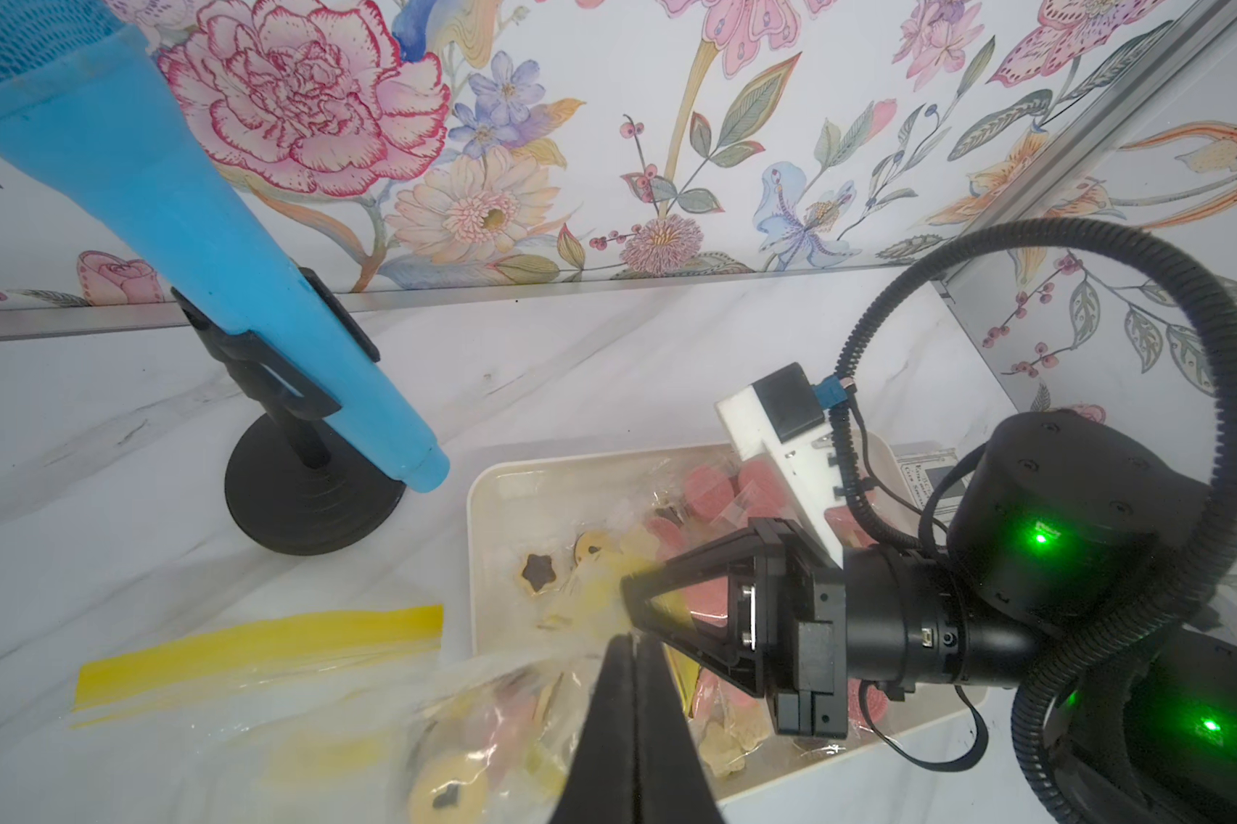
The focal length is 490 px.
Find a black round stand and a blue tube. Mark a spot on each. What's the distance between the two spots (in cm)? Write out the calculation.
Black round stand: pixel (307, 507), depth ≈ 32.4 cm
Blue tube: pixel (85, 123), depth ≈ 13.0 cm
Offset in the image plane ≈ 15.7 cm
Depth offset = 32.4 − 13.0 = 19.4 cm
Distance = √(offset in the image plane² + depth offset²) = √(15.7² + 19.4²) = 25.0 cm
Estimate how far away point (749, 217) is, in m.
0.52
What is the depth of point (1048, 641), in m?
0.19
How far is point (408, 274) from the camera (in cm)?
45.0
